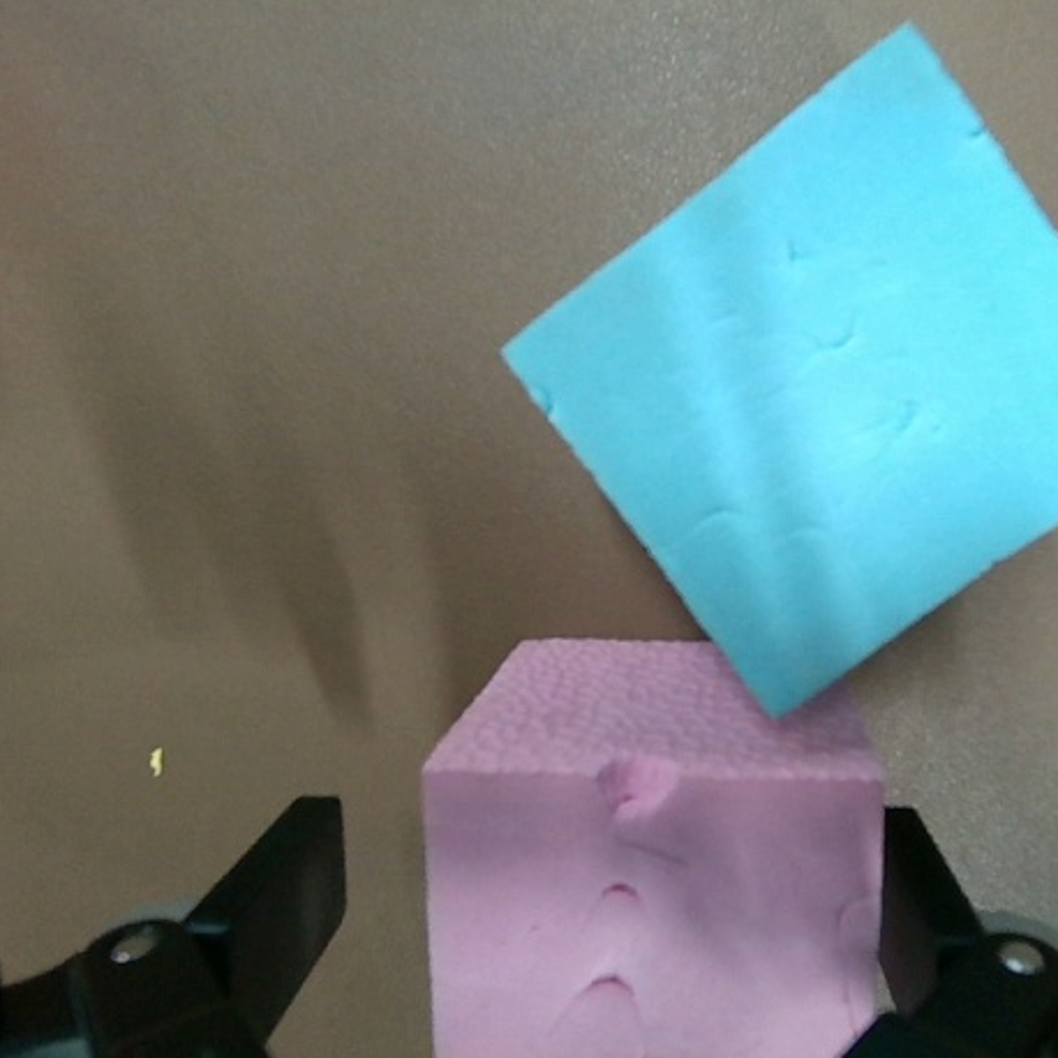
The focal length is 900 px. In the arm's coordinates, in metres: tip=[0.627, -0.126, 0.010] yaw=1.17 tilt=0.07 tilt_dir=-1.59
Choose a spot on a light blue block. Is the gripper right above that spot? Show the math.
Light blue block: at (853, 377)
Spot straight below the gripper: (607, 851)
Error right in the image ≈ 0.037 m
Error up in the image ≈ 0.084 m
Image right, in the arm's axes = (cos(yaw), sin(yaw)) = (cos(1.17), sin(1.17)) = (0.390, 0.921)
Image up, in the arm's axes = (-sin(yaw), cos(yaw)) = (-0.921, 0.390)
Move = error right * image right + error up * image up = 0.037 * (0.390, 0.921) + 0.084 * (-0.921, 0.390) = (-0.063, 0.067) m
Goal = tip + move = (0.627, -0.126) + (-0.063, 0.067) = (0.564, -0.059) m
Length of the move = sqrt((-0.063)^2 + 0.067^2) = 0.092 m
Lined up (within 0.02 m)? 0.092 >= 0.02, so no
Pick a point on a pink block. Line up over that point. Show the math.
Pink block: at (652, 855)
Spot straight below the gripper: (607, 851)
Error right in the image ≈ 0.012 m
Error up in the image ≈ 0.023 m
Image right, in the arm's axes = (cos(yaw), sin(yaw)) = (cos(1.17), sin(1.17)) = (0.390, 0.921)
Image up, in the arm's axes = (-sin(yaw), cos(yaw)) = (-0.921, 0.390)
Move = error right * image right + error up * image up = 0.012 * (0.390, 0.921) + 0.023 * (-0.921, 0.390) = (-0.017, 0.020) m
Goal = tip + move = (0.627, -0.126) + (-0.017, 0.020) = (0.610, -0.106) m
Length of the move = sqrt((-0.017)^2 + 0.020^2) = 0.026 m
Already lined up (within 0.02 m)? 0.026 >= 0.02, so no
